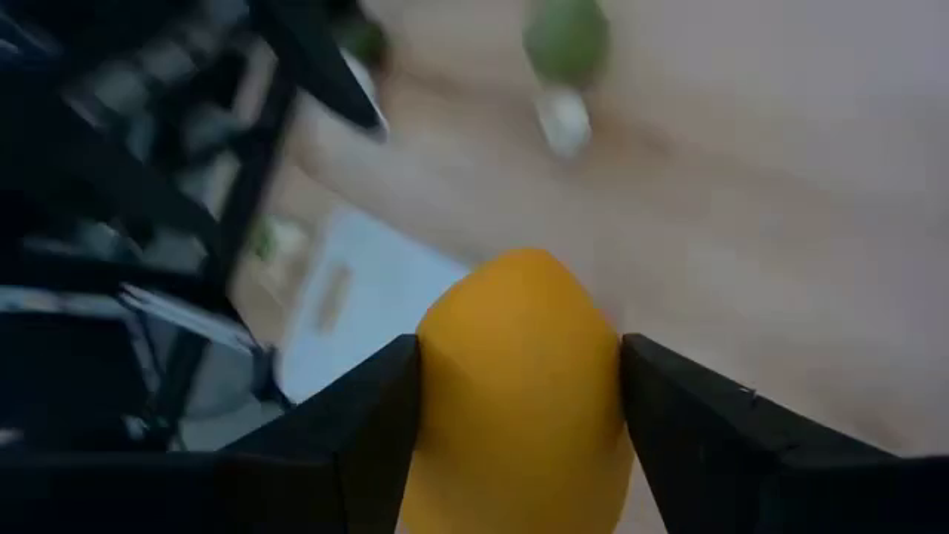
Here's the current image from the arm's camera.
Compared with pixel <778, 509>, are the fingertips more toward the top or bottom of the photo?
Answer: top
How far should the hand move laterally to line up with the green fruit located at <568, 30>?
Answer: right by 4.1 cm
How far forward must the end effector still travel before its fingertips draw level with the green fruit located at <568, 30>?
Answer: 21.7 cm
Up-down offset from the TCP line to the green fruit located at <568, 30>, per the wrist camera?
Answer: up by 8.8 cm
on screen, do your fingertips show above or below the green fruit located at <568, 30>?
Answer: below
